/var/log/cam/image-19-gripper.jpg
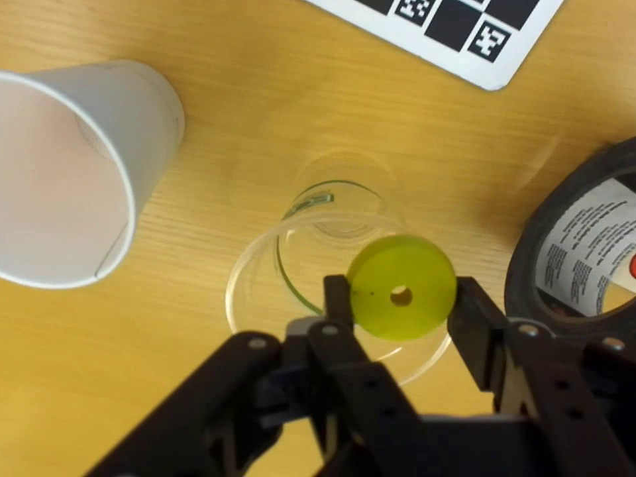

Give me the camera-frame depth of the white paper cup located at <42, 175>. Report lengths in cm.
Somewhere near 24.1cm.
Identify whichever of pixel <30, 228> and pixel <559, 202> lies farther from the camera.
Pixel <559, 202>, it's more distant.
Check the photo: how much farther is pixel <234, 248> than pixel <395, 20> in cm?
That's about 8.1cm.
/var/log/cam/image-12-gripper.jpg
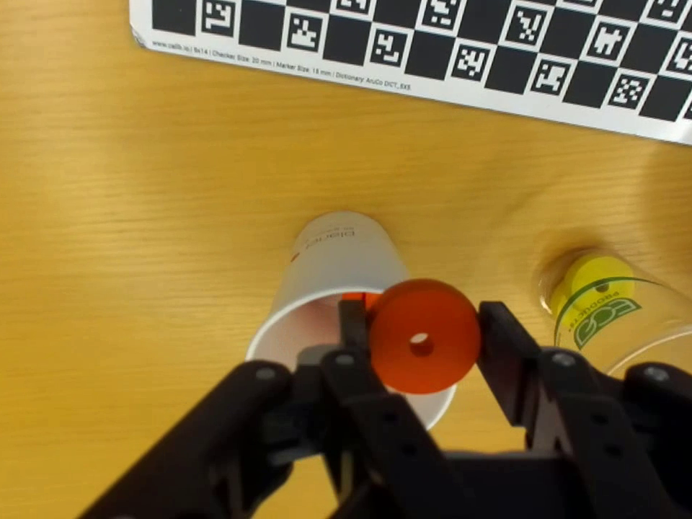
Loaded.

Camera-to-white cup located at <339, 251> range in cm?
Depth: 23.4cm.
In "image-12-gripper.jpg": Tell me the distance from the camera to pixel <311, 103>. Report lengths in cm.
26.9cm, roughly.
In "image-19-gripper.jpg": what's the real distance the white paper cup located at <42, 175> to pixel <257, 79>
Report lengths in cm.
approx 11.9cm
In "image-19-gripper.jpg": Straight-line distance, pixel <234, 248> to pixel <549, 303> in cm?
It's about 18.7cm.
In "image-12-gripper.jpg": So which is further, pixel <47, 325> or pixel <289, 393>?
Looks like pixel <47, 325>.
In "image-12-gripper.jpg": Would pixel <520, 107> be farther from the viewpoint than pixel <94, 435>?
nope
